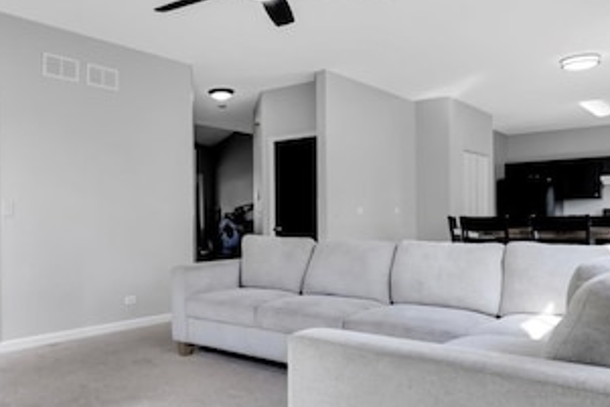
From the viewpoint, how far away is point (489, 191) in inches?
389

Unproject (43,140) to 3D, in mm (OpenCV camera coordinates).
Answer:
(-2176, -520, 4136)

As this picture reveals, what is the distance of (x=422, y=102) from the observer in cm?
828

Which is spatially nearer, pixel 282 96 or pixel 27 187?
pixel 27 187

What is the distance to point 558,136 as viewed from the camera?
11107 mm

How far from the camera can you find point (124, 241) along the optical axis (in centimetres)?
478

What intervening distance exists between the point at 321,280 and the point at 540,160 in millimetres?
8616

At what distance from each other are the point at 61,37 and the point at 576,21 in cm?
442

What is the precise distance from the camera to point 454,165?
26.6ft

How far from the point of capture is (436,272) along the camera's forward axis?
3.49 m

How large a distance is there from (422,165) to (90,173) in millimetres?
5220

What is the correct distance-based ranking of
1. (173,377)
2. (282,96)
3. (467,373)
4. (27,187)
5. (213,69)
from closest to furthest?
1. (467,373)
2. (173,377)
3. (27,187)
4. (213,69)
5. (282,96)

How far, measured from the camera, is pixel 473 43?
5623mm

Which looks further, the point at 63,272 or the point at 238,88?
the point at 238,88

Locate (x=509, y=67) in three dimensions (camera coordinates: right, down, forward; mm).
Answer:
(2222, -1513, 6577)

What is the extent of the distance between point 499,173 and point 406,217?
405 centimetres

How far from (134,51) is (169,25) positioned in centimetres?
71

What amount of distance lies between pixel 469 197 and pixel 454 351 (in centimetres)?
778

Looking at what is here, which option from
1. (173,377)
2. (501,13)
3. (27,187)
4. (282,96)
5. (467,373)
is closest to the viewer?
(467,373)

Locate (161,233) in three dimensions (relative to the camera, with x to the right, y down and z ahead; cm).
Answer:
(-147, 31, 518)

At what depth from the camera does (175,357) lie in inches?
146

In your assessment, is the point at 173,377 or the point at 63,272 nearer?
the point at 173,377

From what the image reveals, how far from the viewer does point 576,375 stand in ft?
3.87
